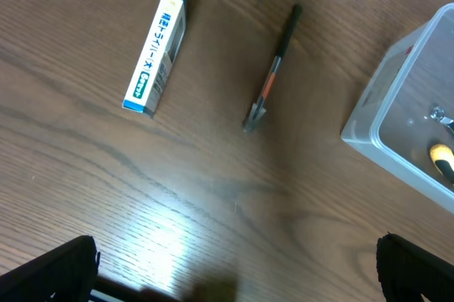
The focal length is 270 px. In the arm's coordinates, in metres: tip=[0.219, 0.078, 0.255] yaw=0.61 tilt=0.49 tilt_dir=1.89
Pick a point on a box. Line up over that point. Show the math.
Box: at (168, 26)
Spot straight below the gripper: (211, 178)
Error right in the image ≈ -0.049 m
Error up in the image ≈ 0.161 m
Image right, in the arm's axes = (cos(yaw), sin(yaw)) = (cos(0.61), sin(0.61)) = (0.820, 0.573)
Image up, in the arm's axes = (-sin(yaw), cos(yaw)) = (-0.573, 0.820)
Move = error right · image right + error up · image up = -0.049 · (0.820, 0.573) + 0.161 · (-0.573, 0.820) = (-0.132, 0.104) m
Target = tip + move = (0.219, 0.078) + (-0.132, 0.104) = (0.087, 0.182) m
Length of the move = √((-0.132)² + 0.104²) = 0.168 m
Already lined up (within 0.02 m)? 0.168 ≥ 0.02, so no
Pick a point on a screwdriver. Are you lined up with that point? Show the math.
Screwdriver: at (450, 167)
Spot straight below the gripper: (211, 178)
Error right in the image ≈ 0.334 m
Error up in the image ≈ 0.018 m
Image right, in the arm's axes = (cos(yaw), sin(yaw)) = (cos(0.61), sin(0.61)) = (0.820, 0.573)
Image up, in the arm's axes = (-sin(yaw), cos(yaw)) = (-0.573, 0.820)
Move = error right · image right + error up · image up = 0.334 · (0.820, 0.573) + 0.018 · (-0.573, 0.820) = (0.264, 0.206) m
Target = tip + move = (0.219, 0.078) + (0.264, 0.206) = (0.483, 0.284) m
Length of the move = √(0.264² + 0.206²) = 0.335 m
Lined up (within 0.02 m)? 0.335 ≥ 0.02, so no
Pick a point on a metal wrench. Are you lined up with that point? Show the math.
Metal wrench: at (439, 117)
Spot straight below the gripper: (211, 178)
Error right in the image ≈ 0.335 m
Error up in the image ≈ 0.092 m
Image right, in the arm's axes = (cos(yaw), sin(yaw)) = (cos(0.61), sin(0.61)) = (0.820, 0.573)
Image up, in the arm's axes = (-sin(yaw), cos(yaw)) = (-0.573, 0.820)
Move = error right · image right + error up · image up = 0.335 · (0.820, 0.573) + 0.092 · (-0.573, 0.820) = (0.222, 0.267) m
Target = tip + move = (0.219, 0.078) + (0.222, 0.267) = (0.441, 0.345) m
Length of the move = √(0.222² + 0.267²) = 0.347 m
Lined up (within 0.02 m)? 0.347 ≥ 0.02, so no
